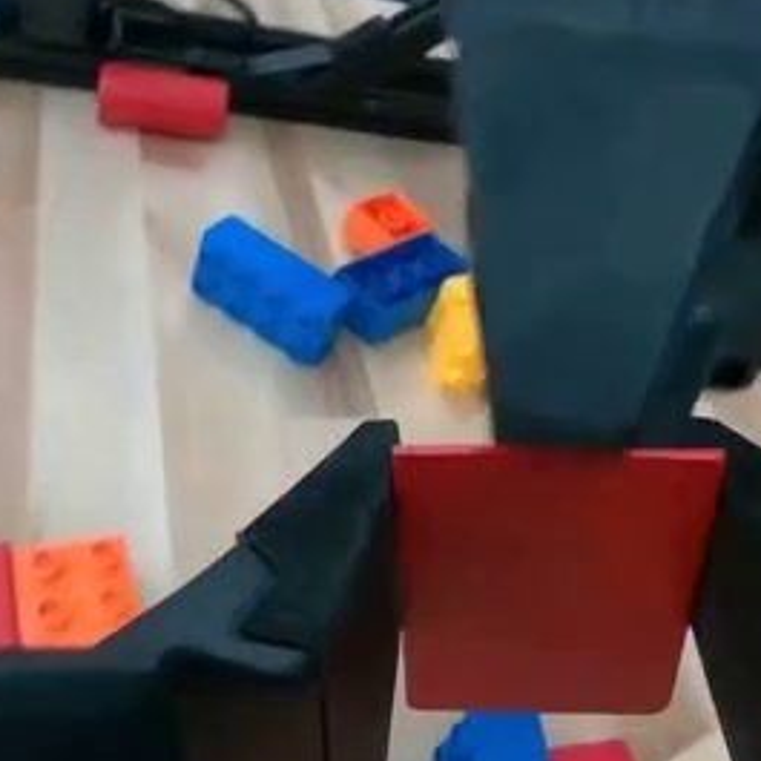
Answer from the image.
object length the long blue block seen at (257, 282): 6.8 centimetres
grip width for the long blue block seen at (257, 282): 3.5 centimetres
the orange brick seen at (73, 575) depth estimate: 26.5 centimetres
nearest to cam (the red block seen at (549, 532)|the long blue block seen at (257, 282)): the red block
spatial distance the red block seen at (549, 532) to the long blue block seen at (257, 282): 30.5 centimetres
